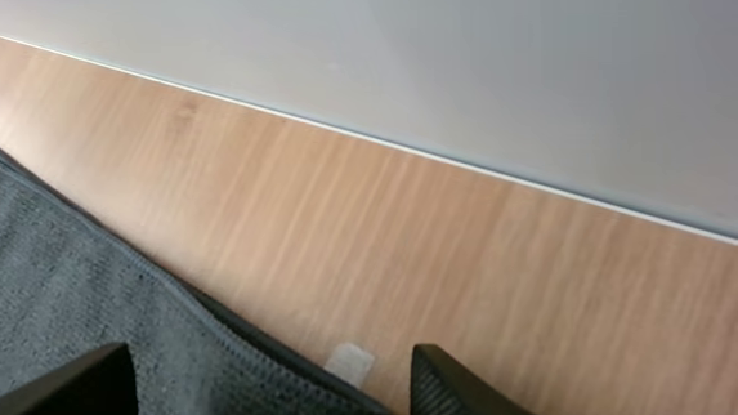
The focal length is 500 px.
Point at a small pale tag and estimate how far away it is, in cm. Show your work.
Position in the image: (349, 361)
Edge pixels: (332, 352), (368, 373)
Apparent size = √((368 − 332)² + (373 − 352)²) = 42 px
Actual size ≈ 1.1 cm
Distance from the camera = focal length × actual size ÷ apparent size = 500 × 1.1 ÷ 42 = 13.1 cm
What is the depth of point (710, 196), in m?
0.104
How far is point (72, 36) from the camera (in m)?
0.227
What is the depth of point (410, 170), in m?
0.140
